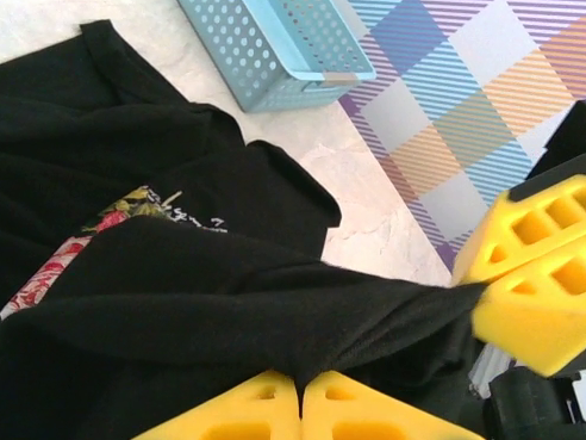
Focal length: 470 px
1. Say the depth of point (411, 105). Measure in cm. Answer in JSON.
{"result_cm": 73.3}
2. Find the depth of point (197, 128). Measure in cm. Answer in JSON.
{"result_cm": 43.5}
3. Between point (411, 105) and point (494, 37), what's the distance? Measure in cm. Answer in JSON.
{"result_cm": 15.0}
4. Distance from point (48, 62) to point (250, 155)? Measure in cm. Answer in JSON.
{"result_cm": 19.8}
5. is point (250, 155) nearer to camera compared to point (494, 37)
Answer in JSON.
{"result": true}
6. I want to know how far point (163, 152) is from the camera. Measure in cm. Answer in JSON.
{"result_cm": 41.1}
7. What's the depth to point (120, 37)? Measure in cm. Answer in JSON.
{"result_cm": 45.2}
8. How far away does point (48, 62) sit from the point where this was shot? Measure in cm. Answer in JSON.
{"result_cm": 38.9}
